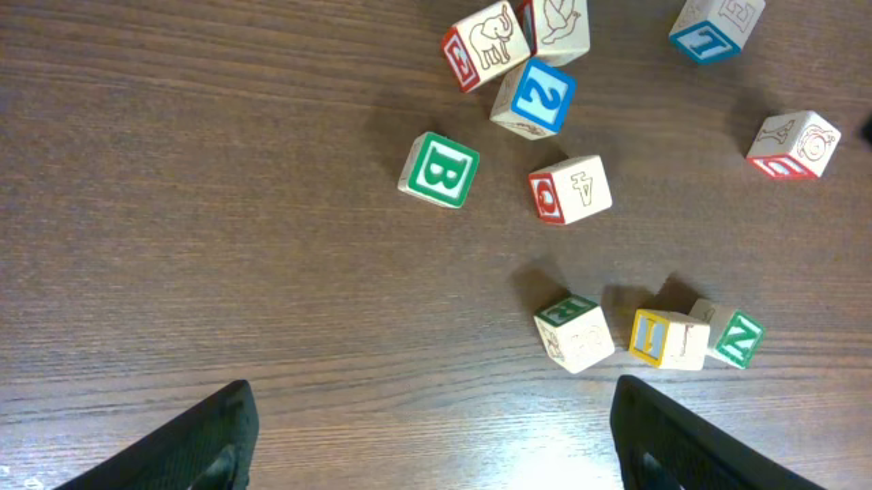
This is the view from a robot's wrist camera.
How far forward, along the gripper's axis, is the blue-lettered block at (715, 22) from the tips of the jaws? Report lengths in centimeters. 20.4 centimeters
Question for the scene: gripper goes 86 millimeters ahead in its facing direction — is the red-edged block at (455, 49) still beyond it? Yes
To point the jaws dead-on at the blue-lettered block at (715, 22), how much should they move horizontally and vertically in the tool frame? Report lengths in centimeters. Right 15.6 centimeters; up 7.7 centimeters
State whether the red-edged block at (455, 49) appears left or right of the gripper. Right
